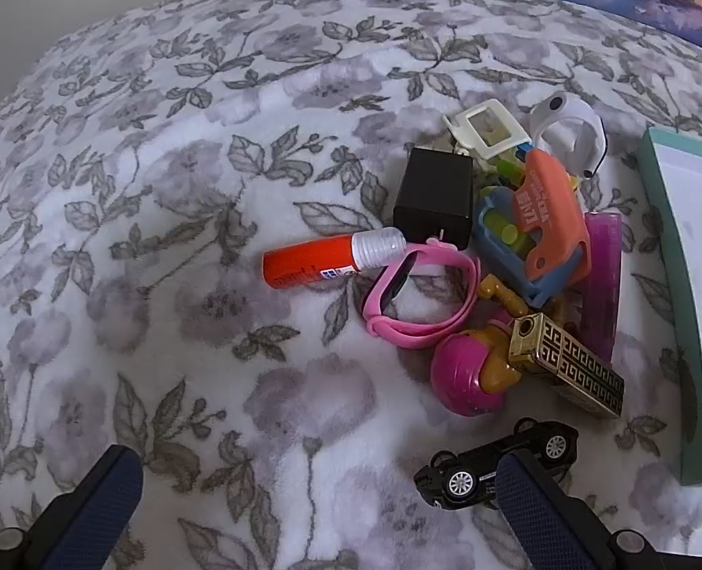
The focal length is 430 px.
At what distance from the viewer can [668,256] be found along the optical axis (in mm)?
206

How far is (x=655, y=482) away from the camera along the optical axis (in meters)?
0.161

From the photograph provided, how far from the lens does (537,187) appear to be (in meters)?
0.190

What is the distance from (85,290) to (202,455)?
5.90 inches

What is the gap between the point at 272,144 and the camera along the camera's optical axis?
0.956 feet

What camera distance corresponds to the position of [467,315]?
0.202 metres

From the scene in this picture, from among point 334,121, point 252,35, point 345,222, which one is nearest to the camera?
point 345,222

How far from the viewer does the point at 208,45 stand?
0.387 meters

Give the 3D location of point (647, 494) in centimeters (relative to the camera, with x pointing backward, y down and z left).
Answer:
(-15.8, 10.1, -15.5)

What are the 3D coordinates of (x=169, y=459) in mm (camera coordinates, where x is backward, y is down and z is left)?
(-195, 91, 95)

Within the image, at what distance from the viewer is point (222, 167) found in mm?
287

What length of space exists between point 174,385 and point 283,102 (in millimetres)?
228

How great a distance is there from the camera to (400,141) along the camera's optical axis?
27.9cm

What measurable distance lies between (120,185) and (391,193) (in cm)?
20.8

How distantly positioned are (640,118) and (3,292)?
21.40 inches

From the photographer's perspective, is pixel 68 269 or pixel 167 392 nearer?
pixel 167 392

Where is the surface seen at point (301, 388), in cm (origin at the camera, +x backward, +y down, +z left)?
(-20.7, 5.2, 2.5)

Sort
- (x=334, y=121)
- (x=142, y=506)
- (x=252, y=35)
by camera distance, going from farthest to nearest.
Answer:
(x=252, y=35), (x=334, y=121), (x=142, y=506)

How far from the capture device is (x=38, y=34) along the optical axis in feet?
1.762

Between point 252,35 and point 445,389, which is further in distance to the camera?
point 252,35

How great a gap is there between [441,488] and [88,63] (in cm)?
61.3

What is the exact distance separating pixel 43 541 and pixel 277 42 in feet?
1.394
